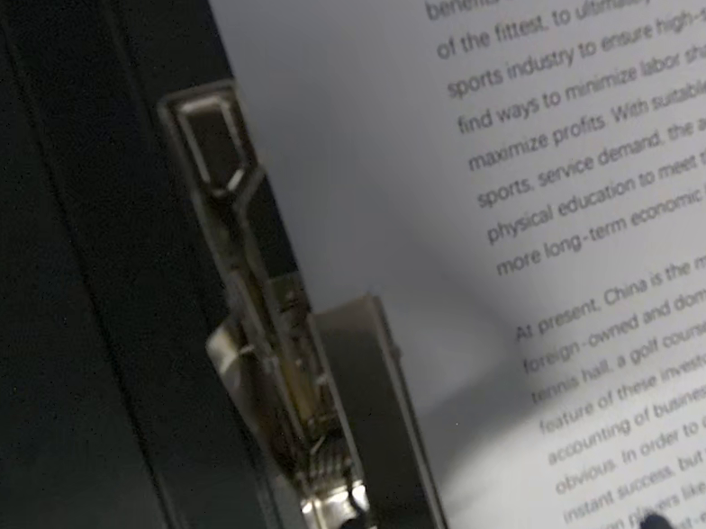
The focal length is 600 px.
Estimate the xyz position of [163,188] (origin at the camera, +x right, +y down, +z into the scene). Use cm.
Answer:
(-3.2, -1.3, 11.8)

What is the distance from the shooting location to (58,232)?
0.397 ft

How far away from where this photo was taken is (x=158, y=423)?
127mm

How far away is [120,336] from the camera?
12.4 centimetres

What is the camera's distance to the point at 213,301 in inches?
4.78

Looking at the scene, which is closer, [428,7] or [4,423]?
[428,7]

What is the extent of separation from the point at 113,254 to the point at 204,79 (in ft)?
0.110

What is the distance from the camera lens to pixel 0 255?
4.82 inches

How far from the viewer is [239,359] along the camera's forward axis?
0.112 meters

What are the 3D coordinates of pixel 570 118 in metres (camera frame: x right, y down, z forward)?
(0.042, -0.026, 0.109)

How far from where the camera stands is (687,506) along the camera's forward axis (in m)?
0.123

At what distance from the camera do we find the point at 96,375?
0.413 ft

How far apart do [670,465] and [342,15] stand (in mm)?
108

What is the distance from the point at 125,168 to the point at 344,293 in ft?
0.141

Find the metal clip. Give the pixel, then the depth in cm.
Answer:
[384,415], 9.6 cm
